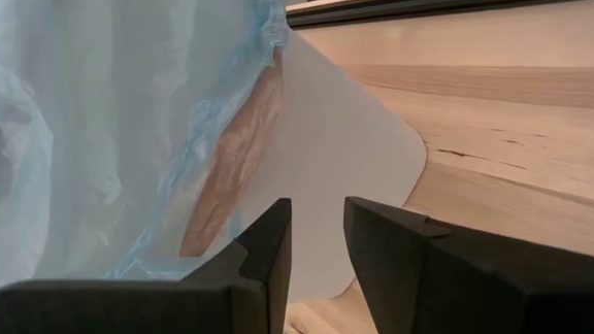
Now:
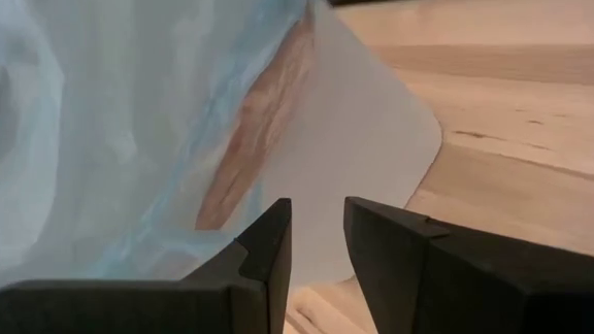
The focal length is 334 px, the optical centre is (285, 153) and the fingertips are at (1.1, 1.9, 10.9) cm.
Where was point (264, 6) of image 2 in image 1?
[237, 53]
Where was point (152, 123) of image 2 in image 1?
[135, 163]
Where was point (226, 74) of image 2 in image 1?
[202, 118]
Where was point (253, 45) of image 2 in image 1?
[227, 91]
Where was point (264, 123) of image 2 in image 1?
[238, 161]
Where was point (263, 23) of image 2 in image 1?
[236, 69]
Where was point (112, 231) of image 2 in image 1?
[102, 264]
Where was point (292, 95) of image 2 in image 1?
[264, 135]
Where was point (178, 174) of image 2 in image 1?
[162, 209]
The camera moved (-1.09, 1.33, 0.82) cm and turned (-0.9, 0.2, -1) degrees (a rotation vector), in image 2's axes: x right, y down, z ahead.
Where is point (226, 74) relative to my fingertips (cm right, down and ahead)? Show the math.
In image 1: (202, 118)
Lens distortion: small
Corrected for the turn = (202, 118) rotated by (0.9, -0.2, 1) degrees = (201, 111)
Parallax in y = 111 - 74 = 37 px
Pixels from centre = 111 - 153 = -42 px
Depth = (focal length × move down - pixels from centre × move ahead) / parallax = (334 × 1.33 - (-42) × 0.82) / 37 = (444.22 - (-34.44)) / 37 = 478.66 / 37 = 12.9 cm
Right of the camera = (x - centre x) × depth / focal length = (226 - 285) × 12.9 / 334 = -2.3 cm
Down from the camera = (y - centre y) × depth / focal length = (74 - 153) × 12.9 / 334 = -3.1 cm
From the fingertips = (right, down, depth) - fingertips = (-2.3, -3.1, 12.9) - (1.1, 1.9, 10.9) = (-3.4, -5.0, 2.0) cm
Would the fingertips close on that exact spot? no
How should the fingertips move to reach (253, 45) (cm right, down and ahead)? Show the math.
In image 1: (227, 91)
Lens distortion: small
Corrected for the turn = (227, 91) rotated by (0.9, -0.2, 1) degrees = (227, 84)
Parallax in y = 84 - 45 = 39 px
Pixels from centre = 84 - 153 = -69 px
Depth = (focal length × move down - pixels from centre × move ahead) / parallax = (334 × 1.33 - (-69) × 0.82) / 39 = (444.22 - (-56.58)) / 39 = 500.8 / 39 = 12.8 cm
Right of the camera = (x - centre x) × depth / focal length = (253 - 285) × 12.8 / 334 = -1.2 cm
Down from the camera = (y - centre y) × depth / focal length = (45 - 153) × 12.8 / 334 = -4.1 cm
From the fingertips = (right, down, depth) - fingertips = (-1.2, -4.1, 12.8) - (1.1, 1.9, 10.9) = (-2.3, -6.0, 1.9) cm
Would the fingertips close on that exact spot? no
